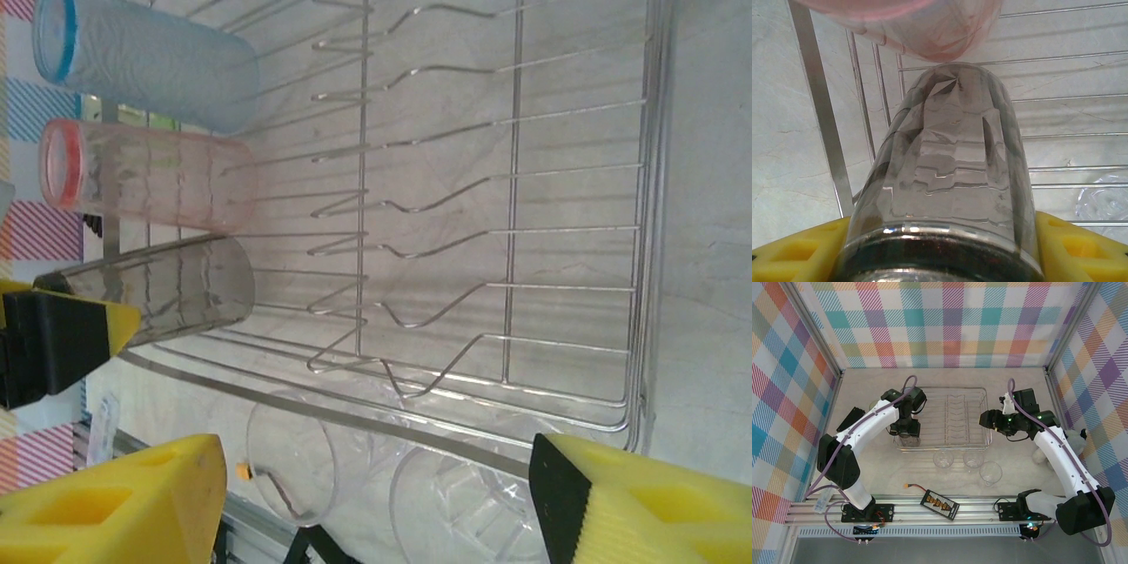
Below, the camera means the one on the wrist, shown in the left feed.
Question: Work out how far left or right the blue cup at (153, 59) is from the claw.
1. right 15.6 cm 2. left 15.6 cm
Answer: 2

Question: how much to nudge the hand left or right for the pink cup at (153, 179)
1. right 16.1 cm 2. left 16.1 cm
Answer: 2

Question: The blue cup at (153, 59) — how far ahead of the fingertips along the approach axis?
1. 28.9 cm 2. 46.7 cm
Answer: 1

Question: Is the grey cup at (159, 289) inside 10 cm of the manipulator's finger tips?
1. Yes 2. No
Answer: 2

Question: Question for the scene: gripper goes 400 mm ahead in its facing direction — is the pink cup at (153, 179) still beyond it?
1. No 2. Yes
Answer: 1

